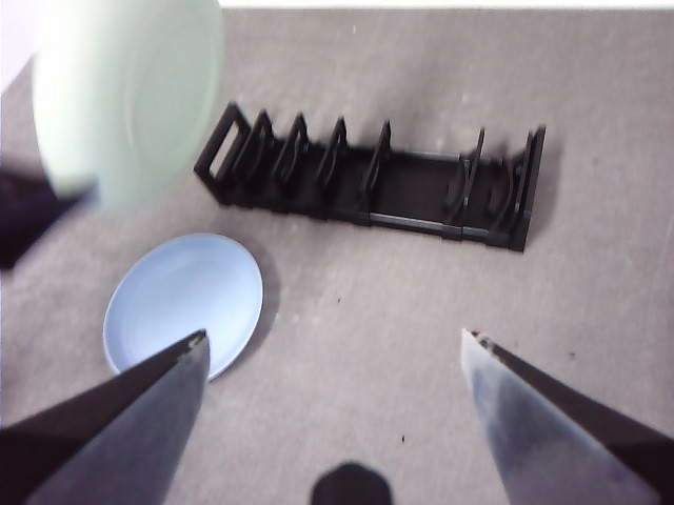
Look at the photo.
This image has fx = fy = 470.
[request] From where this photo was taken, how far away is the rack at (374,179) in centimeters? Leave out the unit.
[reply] 59.9
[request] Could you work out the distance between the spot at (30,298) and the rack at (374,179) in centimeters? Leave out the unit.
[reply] 49.2
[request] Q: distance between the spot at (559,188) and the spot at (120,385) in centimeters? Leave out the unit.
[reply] 56.5
